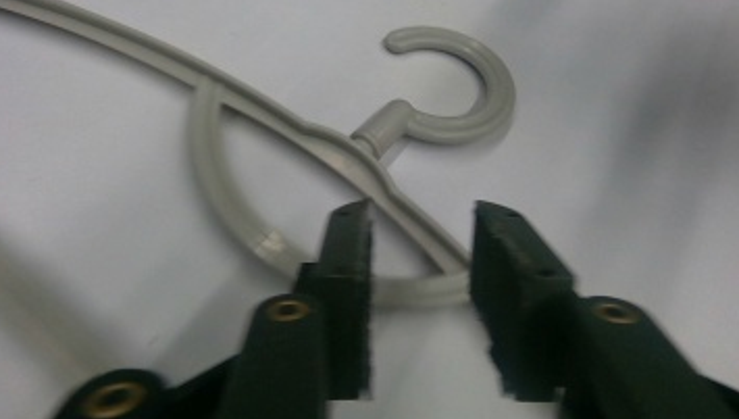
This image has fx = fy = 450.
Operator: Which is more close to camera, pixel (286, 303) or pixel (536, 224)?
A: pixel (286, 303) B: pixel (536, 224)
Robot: A
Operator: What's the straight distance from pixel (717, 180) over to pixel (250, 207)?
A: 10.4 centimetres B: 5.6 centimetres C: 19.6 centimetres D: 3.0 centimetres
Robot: C
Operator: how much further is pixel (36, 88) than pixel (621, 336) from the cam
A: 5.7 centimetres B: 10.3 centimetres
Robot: B
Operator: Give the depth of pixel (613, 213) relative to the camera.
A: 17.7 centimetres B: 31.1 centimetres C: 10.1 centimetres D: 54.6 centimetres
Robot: A
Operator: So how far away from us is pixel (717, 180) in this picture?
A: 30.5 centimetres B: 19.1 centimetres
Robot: B
